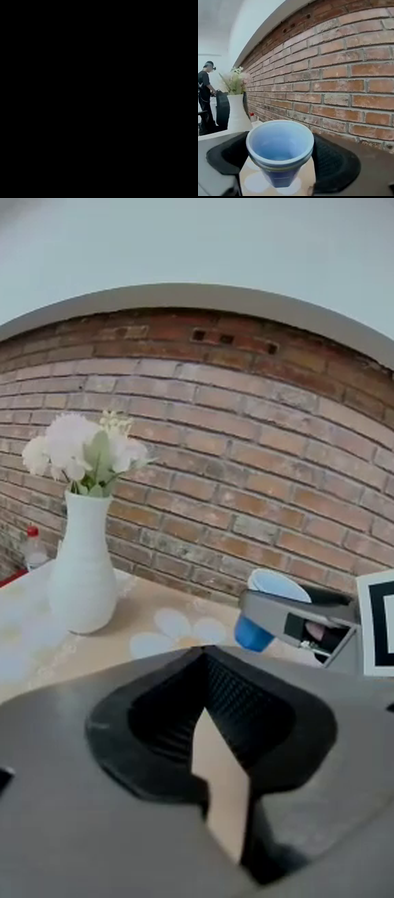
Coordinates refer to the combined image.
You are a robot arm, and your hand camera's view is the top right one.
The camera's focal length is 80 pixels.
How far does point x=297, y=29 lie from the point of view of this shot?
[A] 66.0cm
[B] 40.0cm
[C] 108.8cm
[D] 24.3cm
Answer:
[B]
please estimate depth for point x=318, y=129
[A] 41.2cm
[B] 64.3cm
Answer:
[A]
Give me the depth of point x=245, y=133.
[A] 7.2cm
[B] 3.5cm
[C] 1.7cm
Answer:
[A]
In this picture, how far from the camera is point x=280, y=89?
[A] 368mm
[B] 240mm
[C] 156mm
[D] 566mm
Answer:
[D]
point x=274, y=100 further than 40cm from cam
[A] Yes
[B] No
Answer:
[A]
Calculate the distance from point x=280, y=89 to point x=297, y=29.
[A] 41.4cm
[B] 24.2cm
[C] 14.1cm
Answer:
[A]
